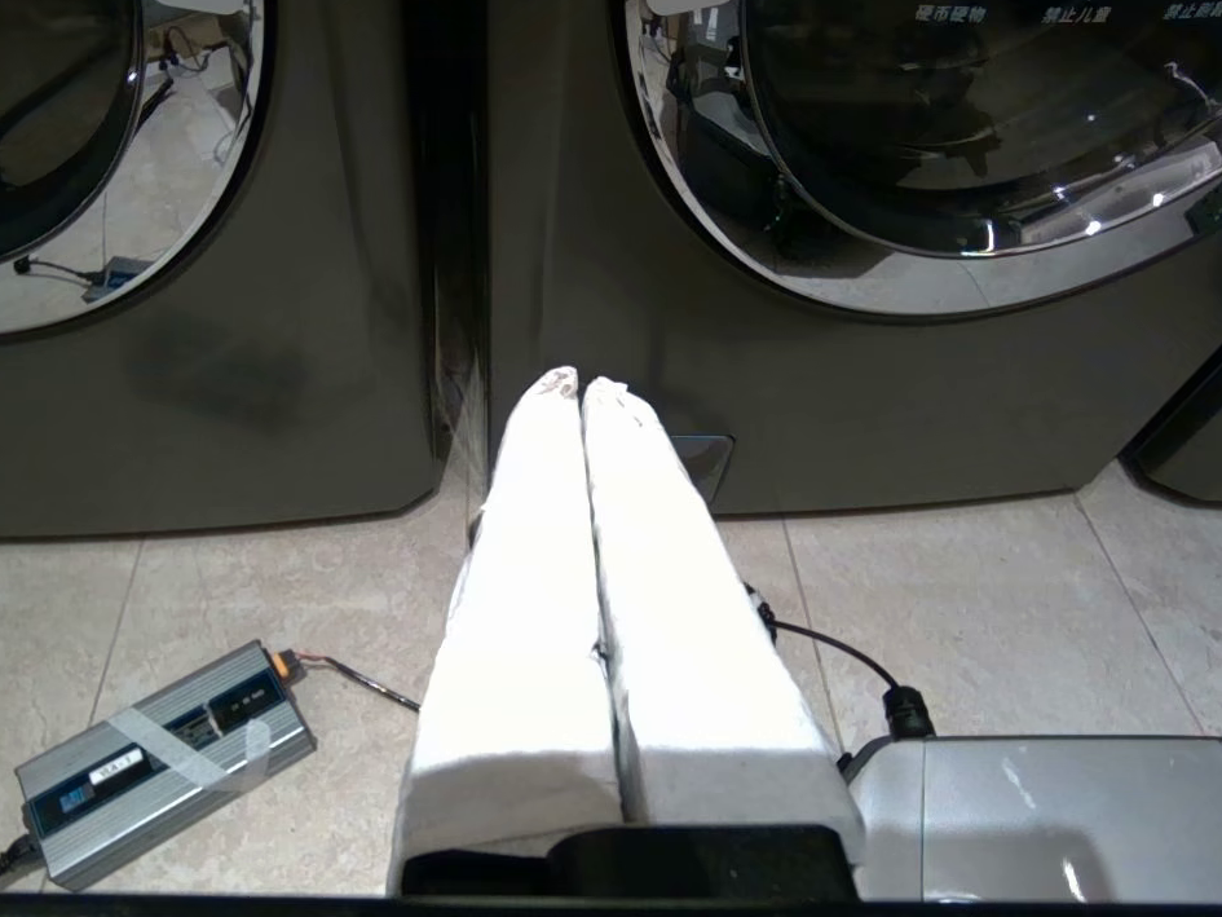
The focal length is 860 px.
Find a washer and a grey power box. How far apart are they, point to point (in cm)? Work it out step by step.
Washer: at (848, 188), depth ≈ 57.5 cm
Grey power box: at (142, 772), depth ≈ 67.2 cm
Offset in the image plane ≈ 67.5 cm
Depth offset = 67.2 - 57.5 = 9.7 cm
Straight-line distance = √(offset in the image plane² + depth offset²) = √(67.5² + 9.7²) = 68.2 cm
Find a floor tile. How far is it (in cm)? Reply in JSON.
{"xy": [970, 591], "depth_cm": 84.9}
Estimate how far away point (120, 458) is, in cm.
75.2
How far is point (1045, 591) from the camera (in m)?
0.848
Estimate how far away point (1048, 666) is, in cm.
79.9
